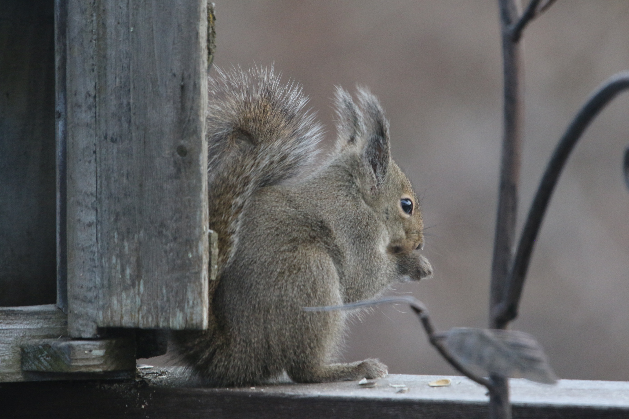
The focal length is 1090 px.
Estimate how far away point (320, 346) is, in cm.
56.4
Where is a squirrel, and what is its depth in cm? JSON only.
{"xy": [297, 230], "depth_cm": 58.1}
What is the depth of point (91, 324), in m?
0.511
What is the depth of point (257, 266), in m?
0.555
